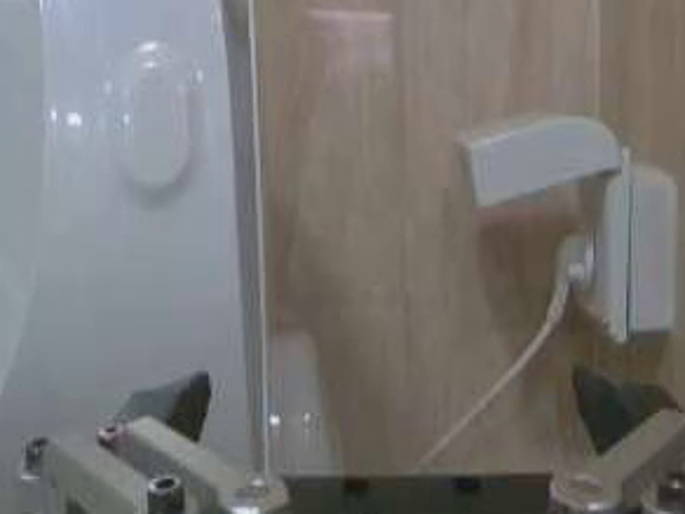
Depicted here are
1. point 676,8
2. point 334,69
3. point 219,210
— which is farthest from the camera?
point 334,69

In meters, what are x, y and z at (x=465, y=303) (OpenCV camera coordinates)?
(0.104, 0.028, 0.631)

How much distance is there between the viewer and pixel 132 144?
0.305 m

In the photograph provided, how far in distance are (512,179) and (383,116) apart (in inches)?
4.75

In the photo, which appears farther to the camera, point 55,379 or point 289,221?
point 289,221

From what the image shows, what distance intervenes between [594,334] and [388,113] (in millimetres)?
214

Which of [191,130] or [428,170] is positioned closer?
[191,130]

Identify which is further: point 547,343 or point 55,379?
point 547,343

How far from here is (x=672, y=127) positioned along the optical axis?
0.546 meters

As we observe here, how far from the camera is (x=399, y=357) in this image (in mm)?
636

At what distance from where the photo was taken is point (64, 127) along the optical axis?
1.008ft

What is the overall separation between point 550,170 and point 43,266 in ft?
1.226

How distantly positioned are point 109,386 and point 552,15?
1.469 ft

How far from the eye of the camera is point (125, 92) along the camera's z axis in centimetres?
30.7

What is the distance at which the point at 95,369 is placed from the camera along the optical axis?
0.307 metres

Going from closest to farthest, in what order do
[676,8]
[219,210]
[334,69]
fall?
1. [219,210]
2. [676,8]
3. [334,69]

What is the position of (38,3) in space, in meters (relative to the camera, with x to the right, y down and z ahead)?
(-0.126, -0.080, 0.312)

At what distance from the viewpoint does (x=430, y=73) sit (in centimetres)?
61.7

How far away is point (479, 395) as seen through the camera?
634 millimetres

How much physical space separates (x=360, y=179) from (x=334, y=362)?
11.7 cm

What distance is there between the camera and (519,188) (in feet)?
1.832

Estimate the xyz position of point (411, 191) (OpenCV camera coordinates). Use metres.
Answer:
(0.059, -0.043, 0.625)

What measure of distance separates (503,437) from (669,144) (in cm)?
21.9
